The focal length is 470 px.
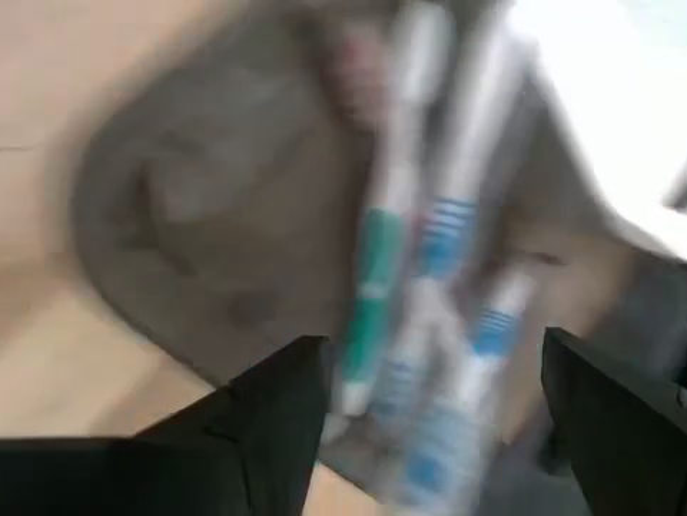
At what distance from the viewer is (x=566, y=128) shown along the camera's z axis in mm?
165

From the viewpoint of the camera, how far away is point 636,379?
0.237ft

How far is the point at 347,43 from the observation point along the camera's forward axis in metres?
0.17

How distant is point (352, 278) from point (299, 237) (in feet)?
0.09

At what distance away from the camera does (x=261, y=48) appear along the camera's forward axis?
0.17 metres

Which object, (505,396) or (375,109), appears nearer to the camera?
(375,109)

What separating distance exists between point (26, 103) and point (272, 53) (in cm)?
7.7

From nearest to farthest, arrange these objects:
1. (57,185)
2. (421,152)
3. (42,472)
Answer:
(42,472)
(57,185)
(421,152)

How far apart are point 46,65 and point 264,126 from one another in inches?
2.56

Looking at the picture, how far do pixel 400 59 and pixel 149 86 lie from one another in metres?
0.08

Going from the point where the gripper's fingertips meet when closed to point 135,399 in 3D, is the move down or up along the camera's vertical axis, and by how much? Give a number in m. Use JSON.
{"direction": "down", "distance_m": 0.028}

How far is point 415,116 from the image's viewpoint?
165mm

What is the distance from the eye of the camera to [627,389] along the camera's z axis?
69 millimetres

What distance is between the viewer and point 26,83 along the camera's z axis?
14.2 centimetres

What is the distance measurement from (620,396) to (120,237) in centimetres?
14.9

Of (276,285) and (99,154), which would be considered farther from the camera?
(276,285)

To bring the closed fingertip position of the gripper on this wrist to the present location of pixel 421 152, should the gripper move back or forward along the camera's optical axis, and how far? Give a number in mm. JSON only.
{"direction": "forward", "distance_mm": 63}

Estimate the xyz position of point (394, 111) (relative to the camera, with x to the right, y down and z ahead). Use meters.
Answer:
(0.018, -0.052, 0.165)

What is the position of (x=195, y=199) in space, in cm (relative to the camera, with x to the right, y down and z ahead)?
(-5.1, -2.0, 16.7)

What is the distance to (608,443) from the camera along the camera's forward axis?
0.07m

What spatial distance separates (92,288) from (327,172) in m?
0.09

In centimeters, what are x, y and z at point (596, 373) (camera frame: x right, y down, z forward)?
(4.5, 2.0, 7.7)

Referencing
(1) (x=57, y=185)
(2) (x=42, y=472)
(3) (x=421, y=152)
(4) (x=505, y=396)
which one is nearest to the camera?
(2) (x=42, y=472)

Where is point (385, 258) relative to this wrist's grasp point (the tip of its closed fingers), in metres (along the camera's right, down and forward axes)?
(-0.005, -0.020, 0.070)

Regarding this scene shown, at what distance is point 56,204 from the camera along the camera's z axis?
15.0 cm

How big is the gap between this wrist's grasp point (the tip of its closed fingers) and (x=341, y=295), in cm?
8.6

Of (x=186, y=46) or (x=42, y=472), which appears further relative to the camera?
(x=186, y=46)
